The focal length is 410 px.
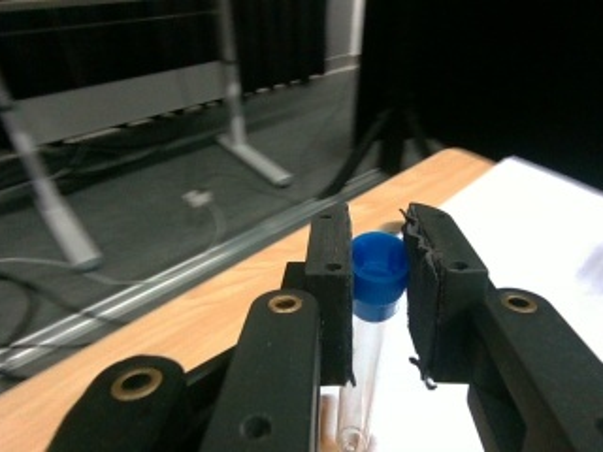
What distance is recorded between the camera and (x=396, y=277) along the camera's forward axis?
0.090 meters

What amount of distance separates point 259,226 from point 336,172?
1.558ft

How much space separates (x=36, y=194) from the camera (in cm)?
162.2

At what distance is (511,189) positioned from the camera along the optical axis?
523 mm

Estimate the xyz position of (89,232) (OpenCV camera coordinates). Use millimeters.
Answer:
(-716, 22, 1459)

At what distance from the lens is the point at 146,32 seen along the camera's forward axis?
5.775 feet

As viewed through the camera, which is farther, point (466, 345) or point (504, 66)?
point (504, 66)

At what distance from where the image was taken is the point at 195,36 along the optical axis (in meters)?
1.894

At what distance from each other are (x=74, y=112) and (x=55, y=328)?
0.727m

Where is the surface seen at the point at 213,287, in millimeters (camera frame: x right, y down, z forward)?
(-86, 61, 418)

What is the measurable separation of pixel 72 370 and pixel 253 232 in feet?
3.605

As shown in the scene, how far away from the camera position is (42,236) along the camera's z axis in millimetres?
1438

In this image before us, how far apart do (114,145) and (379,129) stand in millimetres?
1196

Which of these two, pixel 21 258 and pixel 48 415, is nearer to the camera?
pixel 48 415

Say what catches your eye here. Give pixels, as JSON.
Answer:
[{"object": "blue cap", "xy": [377, 274]}, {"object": "clear tube", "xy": [360, 362]}]

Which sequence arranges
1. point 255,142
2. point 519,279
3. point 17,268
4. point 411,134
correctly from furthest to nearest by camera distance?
point 255,142 → point 411,134 → point 17,268 → point 519,279

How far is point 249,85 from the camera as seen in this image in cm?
232.3

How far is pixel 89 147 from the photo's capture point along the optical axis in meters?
1.879
